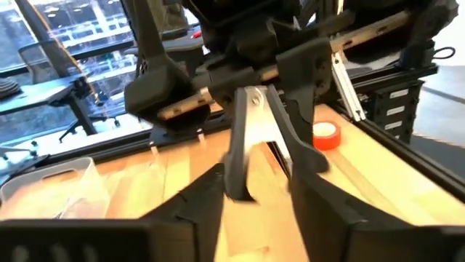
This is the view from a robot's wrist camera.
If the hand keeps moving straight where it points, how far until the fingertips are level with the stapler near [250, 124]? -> 30 millimeters
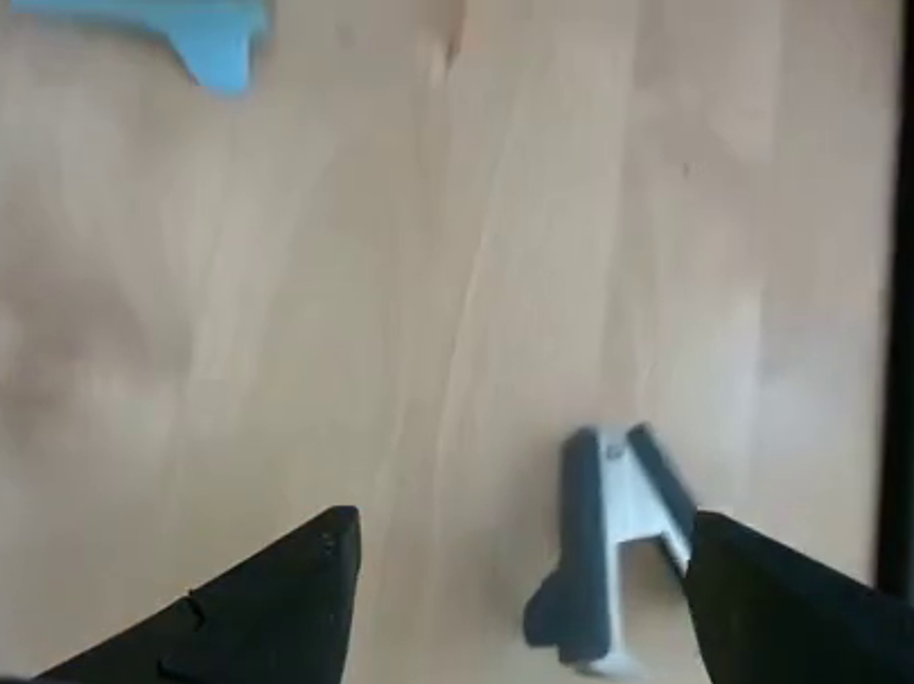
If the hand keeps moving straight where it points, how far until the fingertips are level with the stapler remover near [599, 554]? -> 42 millimeters
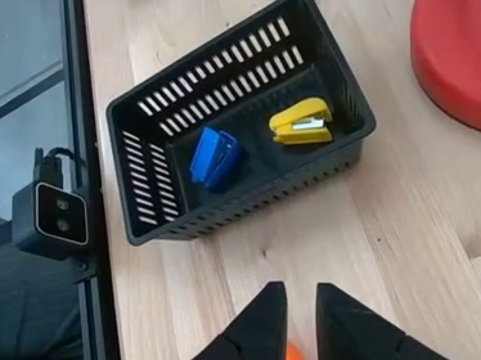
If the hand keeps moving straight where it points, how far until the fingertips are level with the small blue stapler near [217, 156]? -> 188 millimeters
